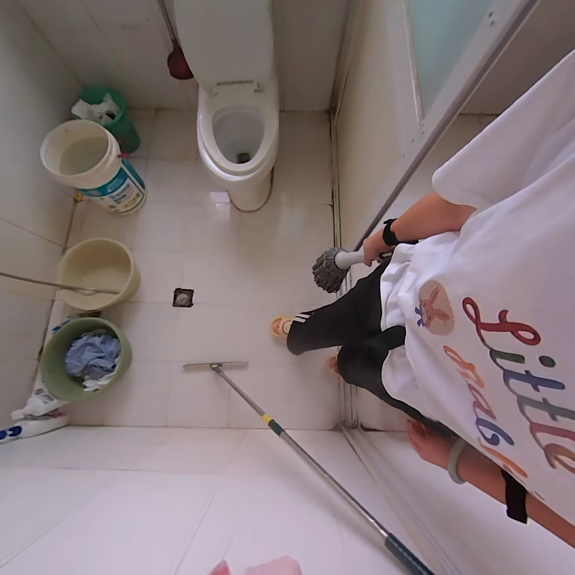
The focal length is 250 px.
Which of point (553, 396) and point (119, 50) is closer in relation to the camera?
point (553, 396)

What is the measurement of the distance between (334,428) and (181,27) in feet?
5.807

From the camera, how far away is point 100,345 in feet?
3.955

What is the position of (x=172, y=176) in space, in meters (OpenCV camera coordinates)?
(-0.679, -0.652, 1.495)

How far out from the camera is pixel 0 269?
1159 millimetres

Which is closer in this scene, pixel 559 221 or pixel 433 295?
pixel 559 221

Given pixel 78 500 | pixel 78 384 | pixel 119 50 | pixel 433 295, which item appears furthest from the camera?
pixel 119 50

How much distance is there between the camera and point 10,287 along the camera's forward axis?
45.62 inches

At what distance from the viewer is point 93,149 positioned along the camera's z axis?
4.060ft

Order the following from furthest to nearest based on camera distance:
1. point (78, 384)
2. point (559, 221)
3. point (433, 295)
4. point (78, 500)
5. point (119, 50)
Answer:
point (119, 50) → point (78, 384) → point (78, 500) → point (433, 295) → point (559, 221)

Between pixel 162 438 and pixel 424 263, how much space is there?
1.323 metres

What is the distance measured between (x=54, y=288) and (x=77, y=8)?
128.4cm

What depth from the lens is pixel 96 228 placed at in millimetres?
1496

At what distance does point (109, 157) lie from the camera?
1.162 metres

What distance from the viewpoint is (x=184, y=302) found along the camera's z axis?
1370 mm

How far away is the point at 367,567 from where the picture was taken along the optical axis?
454mm

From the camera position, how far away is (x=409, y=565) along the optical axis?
1.392 feet

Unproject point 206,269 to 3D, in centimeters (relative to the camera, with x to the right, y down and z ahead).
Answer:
(-44.9, -9.7, 140.2)

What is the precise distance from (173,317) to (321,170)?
1.173 meters

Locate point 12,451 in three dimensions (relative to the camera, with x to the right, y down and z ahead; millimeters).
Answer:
(-991, 591, 915)

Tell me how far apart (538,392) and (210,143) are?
1251 mm

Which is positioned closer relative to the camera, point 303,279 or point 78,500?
point 78,500

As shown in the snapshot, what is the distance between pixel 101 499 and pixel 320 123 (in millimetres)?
1799
